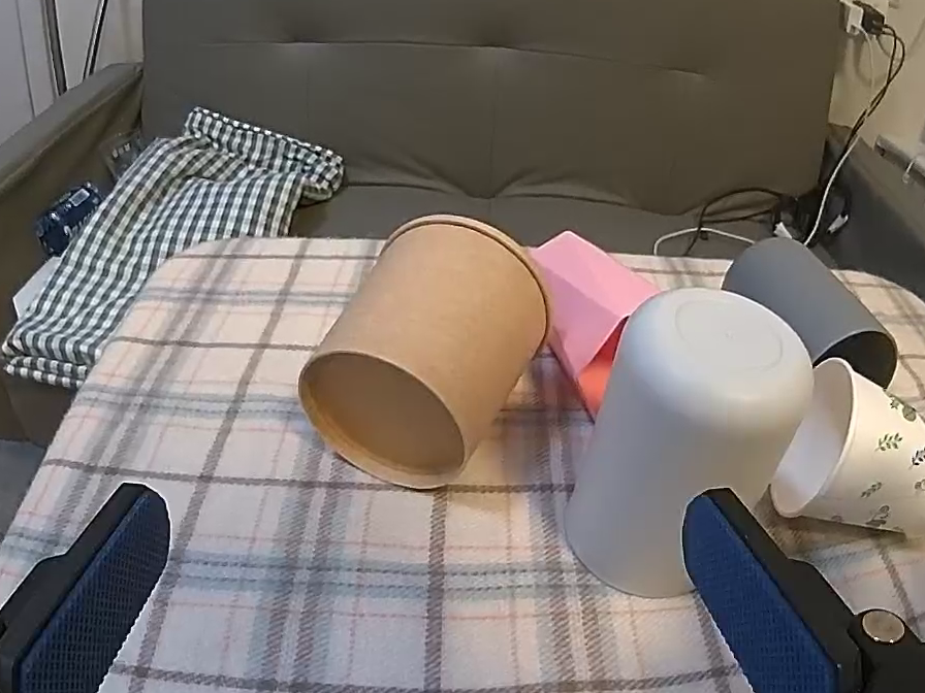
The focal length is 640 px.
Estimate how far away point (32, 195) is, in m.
0.734
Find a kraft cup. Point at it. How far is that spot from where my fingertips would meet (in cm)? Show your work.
Where the fingertips would meet: at (423, 476), depth ≈ 13.1 cm
Kraft cup: at (409, 381), depth ≈ 21.7 cm
Ahead = object depth - fingertip depth = 21.7 - 13.1 = 8.6 cm
Right of the fingertips ≈ -0.5 cm
Down from the fingertips ≈ -1.1 cm
Total distance = √(ahead² + right² + down²) = √(8.6² + (-0.5)² + (-1.1)²) = 8.7 cm
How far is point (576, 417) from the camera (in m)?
0.296
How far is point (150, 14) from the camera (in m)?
0.896
